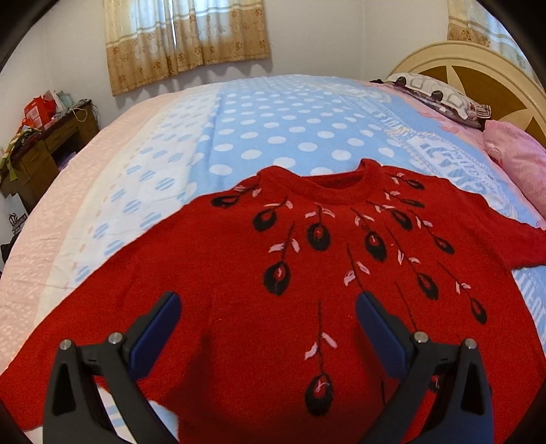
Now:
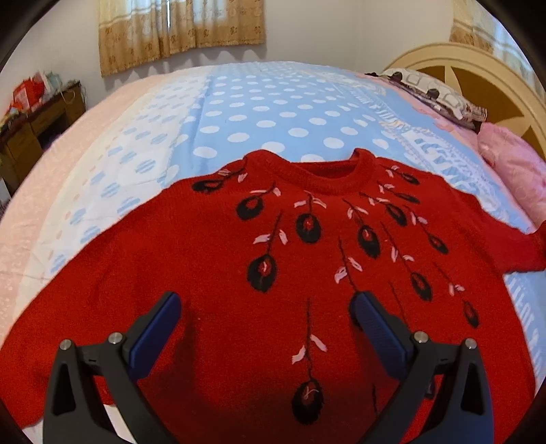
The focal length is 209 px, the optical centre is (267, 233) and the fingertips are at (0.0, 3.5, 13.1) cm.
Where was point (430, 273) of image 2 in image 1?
[436, 273]
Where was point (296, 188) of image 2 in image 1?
[307, 200]
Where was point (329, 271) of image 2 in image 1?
[338, 275]
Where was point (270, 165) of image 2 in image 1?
[282, 180]
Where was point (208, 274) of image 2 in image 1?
[227, 280]
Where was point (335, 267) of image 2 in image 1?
[344, 271]
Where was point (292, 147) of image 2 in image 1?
[302, 161]
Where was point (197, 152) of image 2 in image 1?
[213, 169]
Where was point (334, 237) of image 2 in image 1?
[343, 244]
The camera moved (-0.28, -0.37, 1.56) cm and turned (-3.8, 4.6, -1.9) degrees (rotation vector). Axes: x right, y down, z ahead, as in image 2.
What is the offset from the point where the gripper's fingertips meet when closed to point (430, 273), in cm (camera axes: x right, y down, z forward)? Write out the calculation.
Same point in image 1: (436, 273)
Lens distortion: too large to triangulate
Depth by eye: about 14.1 cm
Right of the camera: about 14.6 cm
Down from the camera: about 3.6 cm
Offset = (right, down, depth) - fingertips = (14.6, 3.6, 14.1) - (0.0, 3.5, 13.1) = (14.6, 0.1, 1.0) cm
Between the fingers? no
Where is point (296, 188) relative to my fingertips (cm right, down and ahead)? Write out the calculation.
Same point in image 1: (307, 200)
Lens distortion: small
Without the rotation = (307, 200) rotated by (3.8, -4.6, 1.9) degrees = (292, 187)
Parallax in x = 292 - 296 = -4 px, too small to triangulate
Depth by eye: about 19.6 cm
Right of the camera = (x - centre x) * depth / focal length = (296 - 267) * 19.6 / 209 = 2.7 cm
Down from the camera = (y - centre y) * depth / focal length = (188 - 233) * 19.6 / 209 = -4.2 cm
Offset = (right, down, depth) - fingertips = (2.7, -4.2, 19.6) - (0.0, 3.5, 13.1) = (2.7, -7.7, 6.5) cm
Between the fingers? no
